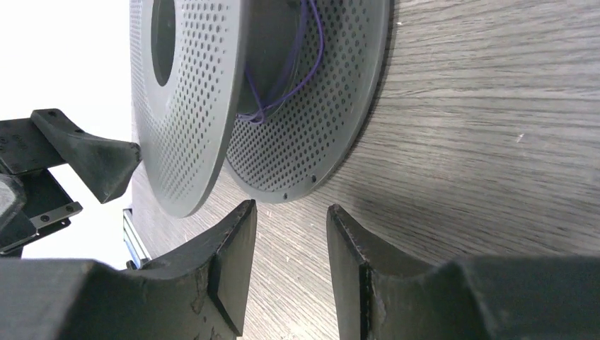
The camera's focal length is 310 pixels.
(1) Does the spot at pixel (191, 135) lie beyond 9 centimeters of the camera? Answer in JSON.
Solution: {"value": true}
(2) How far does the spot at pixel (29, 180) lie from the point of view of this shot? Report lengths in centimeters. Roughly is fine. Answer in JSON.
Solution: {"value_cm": 24}
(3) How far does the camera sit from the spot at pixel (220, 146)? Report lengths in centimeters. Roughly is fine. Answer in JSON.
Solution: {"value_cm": 11}
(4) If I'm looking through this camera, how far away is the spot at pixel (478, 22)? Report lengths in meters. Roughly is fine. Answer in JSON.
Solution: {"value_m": 0.10}
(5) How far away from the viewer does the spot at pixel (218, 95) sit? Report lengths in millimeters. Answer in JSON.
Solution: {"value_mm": 109}
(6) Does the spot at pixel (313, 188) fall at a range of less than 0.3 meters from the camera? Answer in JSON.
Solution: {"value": true}
